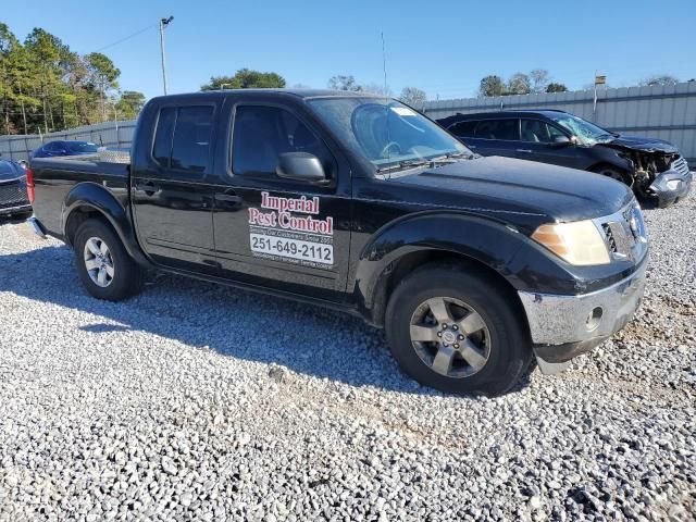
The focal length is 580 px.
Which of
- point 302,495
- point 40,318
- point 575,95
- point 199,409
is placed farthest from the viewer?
point 575,95

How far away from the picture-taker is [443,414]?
3297 millimetres

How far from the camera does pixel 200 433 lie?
3.18 metres

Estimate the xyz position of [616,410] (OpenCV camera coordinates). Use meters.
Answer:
(1.50, 0.84, 3.22)

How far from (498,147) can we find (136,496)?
8.72 meters

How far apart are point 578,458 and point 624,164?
7.60 m

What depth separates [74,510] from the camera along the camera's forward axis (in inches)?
103

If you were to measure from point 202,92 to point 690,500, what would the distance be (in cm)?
417

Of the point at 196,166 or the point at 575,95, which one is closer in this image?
the point at 196,166

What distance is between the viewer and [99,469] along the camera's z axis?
9.49ft

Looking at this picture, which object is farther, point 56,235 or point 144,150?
point 56,235

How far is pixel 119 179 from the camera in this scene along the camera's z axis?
5.09m

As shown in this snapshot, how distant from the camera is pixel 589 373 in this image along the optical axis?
3.68 metres

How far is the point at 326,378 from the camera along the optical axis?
149 inches

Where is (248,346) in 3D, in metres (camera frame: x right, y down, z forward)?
(-0.75, 0.64, 4.32)

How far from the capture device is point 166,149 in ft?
15.7

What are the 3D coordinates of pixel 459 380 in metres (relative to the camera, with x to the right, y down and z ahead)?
(0.67, 0.71, 3.45)

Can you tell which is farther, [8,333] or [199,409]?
[8,333]

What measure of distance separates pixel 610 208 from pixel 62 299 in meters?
5.01

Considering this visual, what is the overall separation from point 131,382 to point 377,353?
169 centimetres

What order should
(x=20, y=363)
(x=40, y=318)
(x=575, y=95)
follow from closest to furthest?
1. (x=20, y=363)
2. (x=40, y=318)
3. (x=575, y=95)

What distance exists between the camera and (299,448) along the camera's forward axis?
118 inches

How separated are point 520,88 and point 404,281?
3002 cm
